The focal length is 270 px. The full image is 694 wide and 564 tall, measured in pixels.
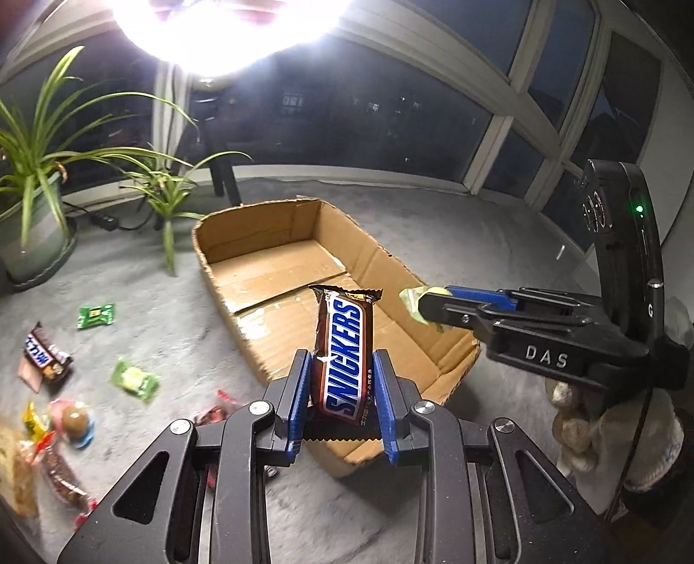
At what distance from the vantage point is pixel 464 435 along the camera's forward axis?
66 mm

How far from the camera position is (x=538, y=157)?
953 millimetres

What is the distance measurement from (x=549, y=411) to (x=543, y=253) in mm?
638

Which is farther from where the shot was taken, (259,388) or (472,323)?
(259,388)

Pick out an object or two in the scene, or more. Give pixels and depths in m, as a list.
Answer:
- chocolate bar (343,356): 0.112 m

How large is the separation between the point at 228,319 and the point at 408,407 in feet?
0.523

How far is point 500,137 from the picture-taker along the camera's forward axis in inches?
26.01

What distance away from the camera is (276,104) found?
392mm

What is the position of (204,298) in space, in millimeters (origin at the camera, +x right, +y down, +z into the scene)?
(-141, 10, 249)

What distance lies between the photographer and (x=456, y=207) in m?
0.665

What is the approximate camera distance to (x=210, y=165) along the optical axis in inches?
12.77

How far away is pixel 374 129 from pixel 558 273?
671 millimetres

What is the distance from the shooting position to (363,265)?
308mm

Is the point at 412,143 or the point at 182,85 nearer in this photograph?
the point at 182,85

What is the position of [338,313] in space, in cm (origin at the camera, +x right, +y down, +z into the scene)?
(-0.2, 1.1, 12.4)

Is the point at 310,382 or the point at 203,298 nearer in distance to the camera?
the point at 310,382

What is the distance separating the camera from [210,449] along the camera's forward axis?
0.201ft

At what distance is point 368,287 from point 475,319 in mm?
179
